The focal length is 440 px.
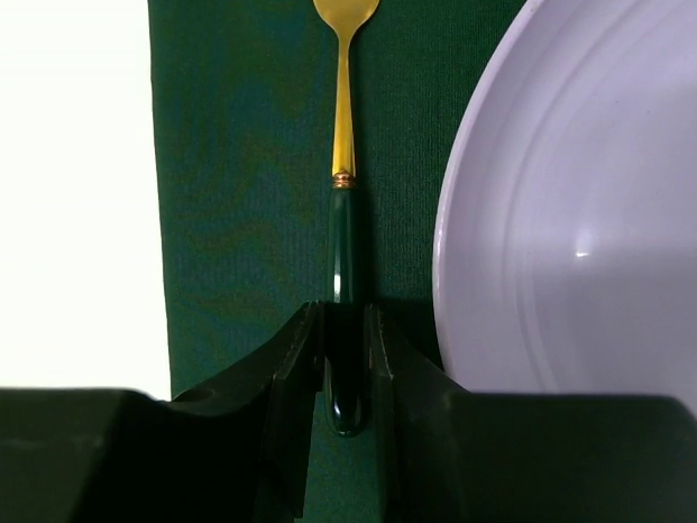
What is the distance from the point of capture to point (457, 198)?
0.11m

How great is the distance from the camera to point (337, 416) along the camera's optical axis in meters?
0.04

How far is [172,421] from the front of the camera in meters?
0.03

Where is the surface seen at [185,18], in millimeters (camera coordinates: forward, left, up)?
(175, 65, 96)

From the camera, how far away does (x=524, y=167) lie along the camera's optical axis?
0.11 metres

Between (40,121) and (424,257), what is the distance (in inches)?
8.92

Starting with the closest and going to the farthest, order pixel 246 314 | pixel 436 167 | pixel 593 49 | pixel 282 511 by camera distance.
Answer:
pixel 282 511, pixel 593 49, pixel 436 167, pixel 246 314

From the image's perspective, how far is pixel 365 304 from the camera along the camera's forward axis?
14.2 cm

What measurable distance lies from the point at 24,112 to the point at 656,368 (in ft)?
1.02

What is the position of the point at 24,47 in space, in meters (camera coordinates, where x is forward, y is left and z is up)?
(0.240, 0.174, 0.115)

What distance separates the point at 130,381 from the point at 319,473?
16.8 centimetres

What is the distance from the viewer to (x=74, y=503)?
3.0 cm

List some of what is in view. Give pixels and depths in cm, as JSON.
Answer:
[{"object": "cloth", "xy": [230, 162], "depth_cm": 16.8}, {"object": "fork", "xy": [344, 118], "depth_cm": 14.4}, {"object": "plate", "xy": [577, 218], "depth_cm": 11.1}]

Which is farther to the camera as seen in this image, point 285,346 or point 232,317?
point 232,317

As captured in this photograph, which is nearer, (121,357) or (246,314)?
(246,314)

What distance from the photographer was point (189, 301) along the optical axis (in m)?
0.18

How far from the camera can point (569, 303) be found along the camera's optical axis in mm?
117

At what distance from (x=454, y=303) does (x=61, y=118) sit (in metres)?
0.23
